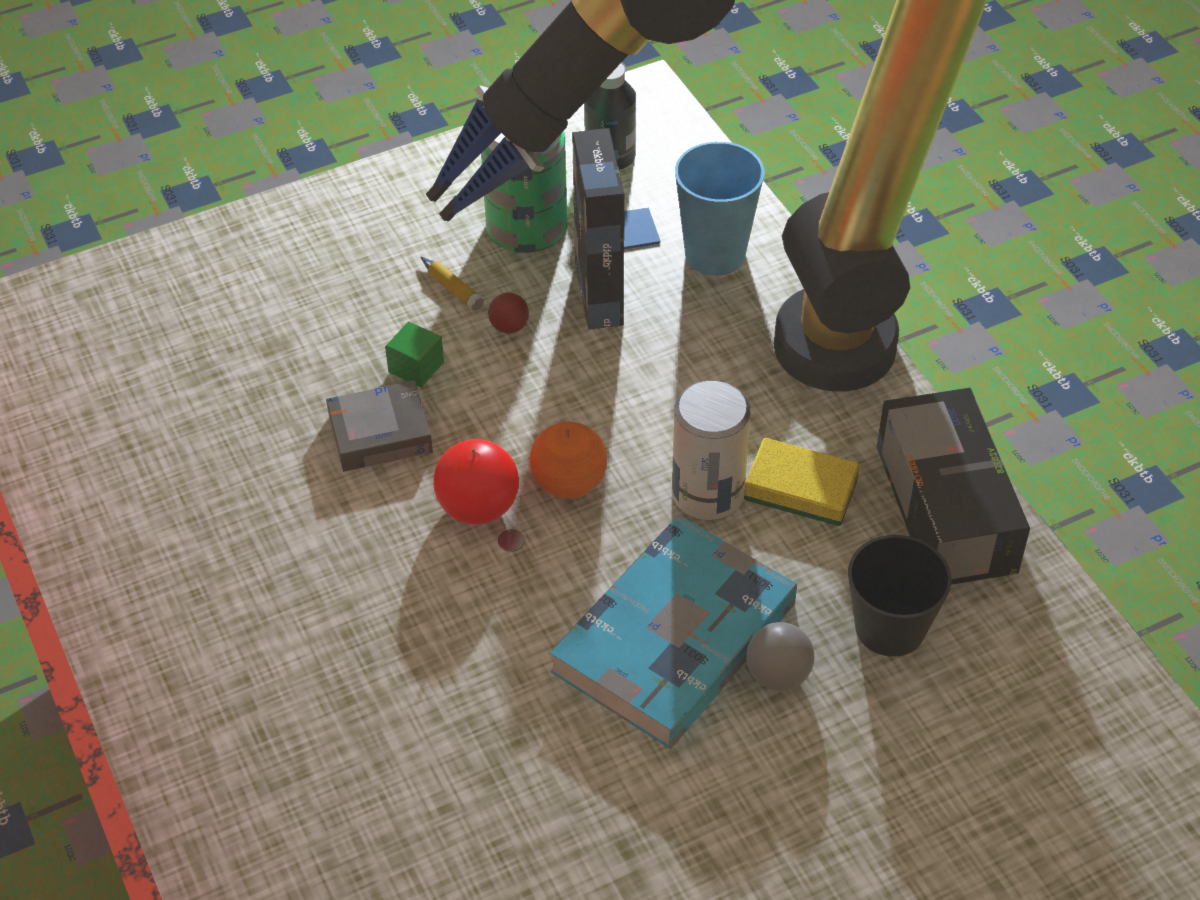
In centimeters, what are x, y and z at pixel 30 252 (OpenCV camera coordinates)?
(-86.4, -30.0, 300.1)

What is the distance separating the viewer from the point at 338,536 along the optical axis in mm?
1774

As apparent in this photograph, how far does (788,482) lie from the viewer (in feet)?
5.83

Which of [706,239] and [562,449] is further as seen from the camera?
[706,239]

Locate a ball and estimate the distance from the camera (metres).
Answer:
(780, 656), 1.625 metres

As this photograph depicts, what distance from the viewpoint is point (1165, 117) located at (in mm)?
3183

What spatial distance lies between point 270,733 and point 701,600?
378 millimetres

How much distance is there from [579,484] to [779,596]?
20.8 cm

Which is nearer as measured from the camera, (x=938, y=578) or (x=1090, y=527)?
(x=938, y=578)

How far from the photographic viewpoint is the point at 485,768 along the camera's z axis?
161.8cm

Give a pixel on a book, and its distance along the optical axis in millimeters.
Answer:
[672,630], 1669 millimeters

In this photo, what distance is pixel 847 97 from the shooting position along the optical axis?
3220 mm

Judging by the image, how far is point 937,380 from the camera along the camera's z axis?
2.82 metres

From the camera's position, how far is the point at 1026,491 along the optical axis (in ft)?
8.82

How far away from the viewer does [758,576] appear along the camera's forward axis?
1.70 metres

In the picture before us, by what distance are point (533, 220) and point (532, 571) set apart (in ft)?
1.31

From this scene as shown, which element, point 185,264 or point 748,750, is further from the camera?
point 185,264

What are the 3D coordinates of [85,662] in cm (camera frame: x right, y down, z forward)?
(-43.9, 18.1, 168.8)
